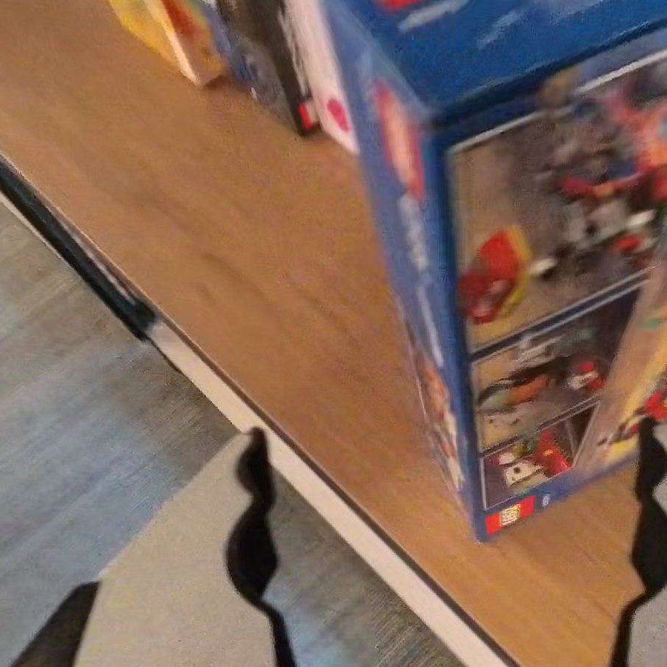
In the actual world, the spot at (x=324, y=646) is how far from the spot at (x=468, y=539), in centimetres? 71.1 centimetres
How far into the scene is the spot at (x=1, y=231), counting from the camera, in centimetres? 166.5 centimetres
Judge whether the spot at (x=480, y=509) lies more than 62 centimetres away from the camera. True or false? False
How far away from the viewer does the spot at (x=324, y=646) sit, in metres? 0.904 metres
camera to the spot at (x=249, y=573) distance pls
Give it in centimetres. 9.6 centimetres
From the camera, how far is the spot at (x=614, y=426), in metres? 0.263 metres
